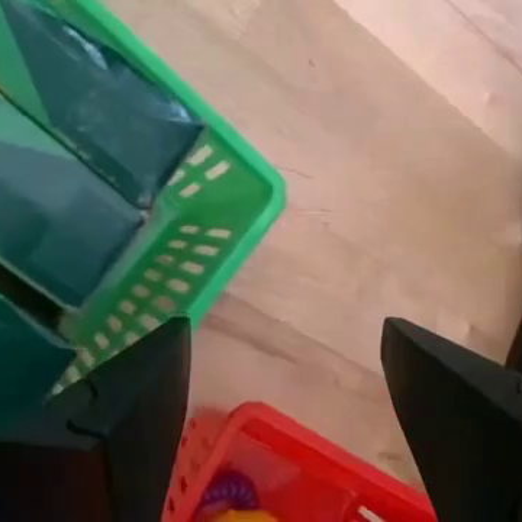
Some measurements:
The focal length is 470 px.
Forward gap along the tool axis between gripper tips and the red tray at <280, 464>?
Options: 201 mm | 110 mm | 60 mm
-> 60 mm
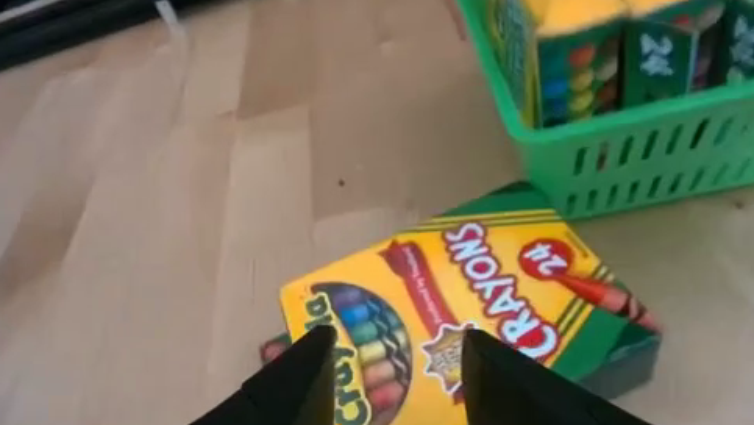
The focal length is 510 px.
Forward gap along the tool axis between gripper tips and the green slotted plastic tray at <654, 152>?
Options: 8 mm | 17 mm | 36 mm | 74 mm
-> 74 mm
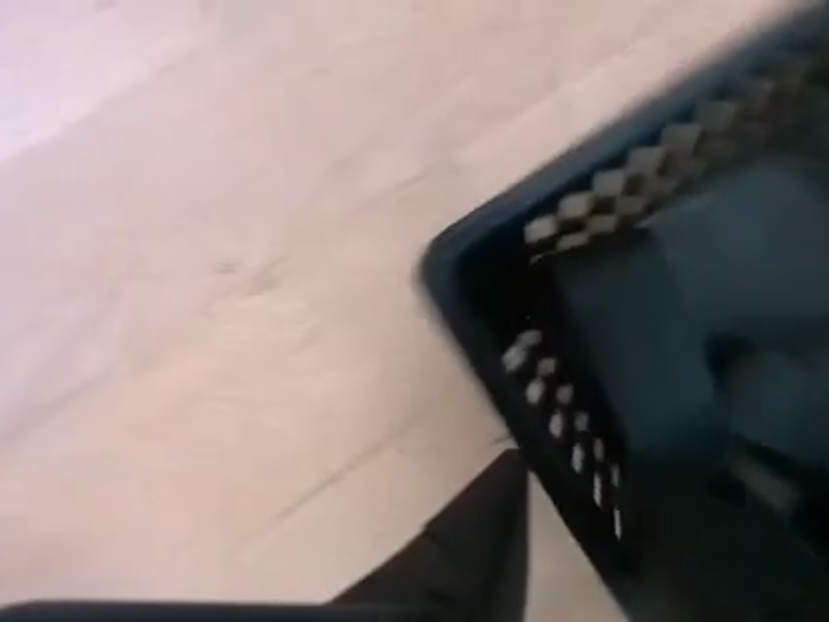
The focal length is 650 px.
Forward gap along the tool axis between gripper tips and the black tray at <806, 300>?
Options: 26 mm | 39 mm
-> 39 mm
